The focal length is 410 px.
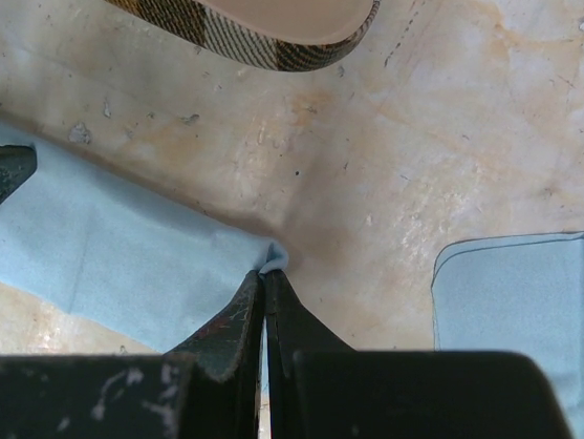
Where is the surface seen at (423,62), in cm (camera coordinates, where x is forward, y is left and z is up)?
(12.9, -4.1, 4.9)

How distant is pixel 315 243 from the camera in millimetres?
149

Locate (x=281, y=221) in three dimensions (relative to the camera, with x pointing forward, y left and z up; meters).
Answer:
(0.148, 0.004, -0.001)

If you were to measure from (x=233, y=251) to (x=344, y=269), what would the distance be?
0.041m

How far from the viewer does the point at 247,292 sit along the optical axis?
0.115m

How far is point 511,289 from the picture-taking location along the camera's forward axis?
14.4 cm

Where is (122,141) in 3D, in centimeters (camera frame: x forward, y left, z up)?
(14.7, 6.2, 2.8)

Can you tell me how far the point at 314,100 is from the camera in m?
0.136

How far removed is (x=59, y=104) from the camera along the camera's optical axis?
0.146 metres

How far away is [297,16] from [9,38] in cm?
11.6

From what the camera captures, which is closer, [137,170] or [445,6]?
[445,6]

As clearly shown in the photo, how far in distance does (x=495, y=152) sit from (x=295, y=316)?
8.7 cm

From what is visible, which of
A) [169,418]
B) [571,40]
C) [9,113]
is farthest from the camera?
[9,113]

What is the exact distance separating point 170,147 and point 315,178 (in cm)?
5.3

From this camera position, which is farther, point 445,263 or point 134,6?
point 445,263

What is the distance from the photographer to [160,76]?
0.140 meters

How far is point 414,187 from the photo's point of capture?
14.0cm

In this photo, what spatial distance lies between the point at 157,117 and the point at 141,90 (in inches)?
0.41

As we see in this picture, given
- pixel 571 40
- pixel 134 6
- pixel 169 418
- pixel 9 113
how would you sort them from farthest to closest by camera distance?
1. pixel 9 113
2. pixel 571 40
3. pixel 134 6
4. pixel 169 418

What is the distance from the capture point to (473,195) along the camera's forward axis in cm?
13.8

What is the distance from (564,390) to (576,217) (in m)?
0.063

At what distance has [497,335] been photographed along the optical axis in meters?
0.149

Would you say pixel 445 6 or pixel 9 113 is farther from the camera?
pixel 9 113
